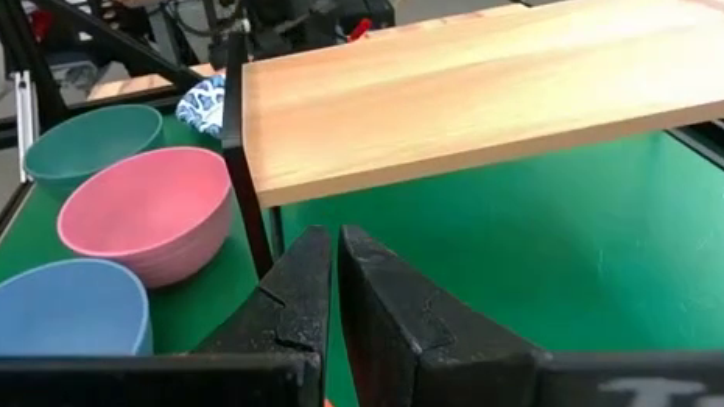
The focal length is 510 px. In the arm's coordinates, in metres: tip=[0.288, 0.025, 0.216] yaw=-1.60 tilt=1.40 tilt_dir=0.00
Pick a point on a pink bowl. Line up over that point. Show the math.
Pink bowl: pixel (147, 214)
Where the gripper would land: below the picture
Error right in the picture ≈ -0.191 m
Error up in the picture ≈ 0.316 m
Picture right, in the arm's axes = (cos(yaw), sin(yaw)) = (cos(-1.60), sin(-1.60)) = (-0.029, -1.000)
Picture up, in the arm's axes = (-sin(yaw), cos(yaw)) = (1.000, -0.029)
Move = error right × picture right + error up × picture up = -0.191 × (-0.029, -1.000) + 0.316 × (1.000, -0.029) = (0.322, 0.182) m
New position = tip + move = (0.288, 0.025) + (0.322, 0.182) = (0.610, 0.207) m
Length of the move = √(0.322² + 0.182²) = 0.370 m
Lined up already (within 0.02 m)? 0.370 ≥ 0.02, so no
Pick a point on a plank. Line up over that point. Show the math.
Plank: pixel (478, 91)
Where the gripper would land: below the picture
Error right in the picture ≈ 0.094 m
Error up in the picture ≈ 0.217 m
Picture right, in the arm's axes = (cos(yaw), sin(yaw)) = (cos(-1.60), sin(-1.60)) = (-0.029, -1.000)
Picture up, in the arm's axes = (-sin(yaw), cos(yaw)) = (1.000, -0.029)
Move = error right × picture right + error up × picture up = 0.094 × (-0.029, -1.000) + 0.217 × (1.000, -0.029) = (0.214, -0.100) m
New position = tip + move = (0.288, 0.025) + (0.214, -0.100) = (0.502, -0.075) m
Length of the move = √(0.214² + (-0.100)²) = 0.236 m
Lined up already (within 0.02 m)? 0.236 ≥ 0.02, so no
